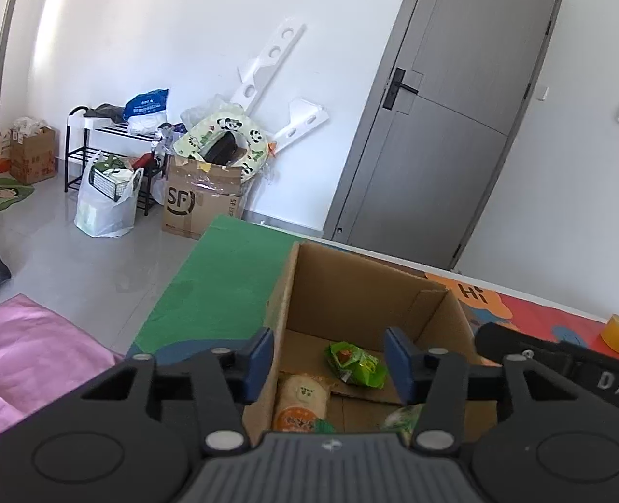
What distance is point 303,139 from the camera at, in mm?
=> 1849
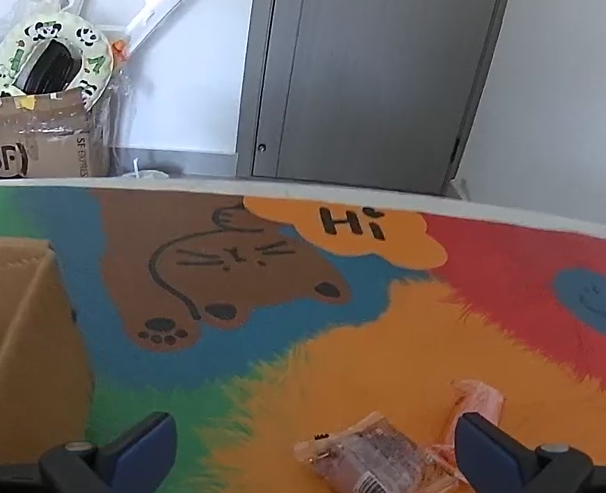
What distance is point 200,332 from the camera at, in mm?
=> 293
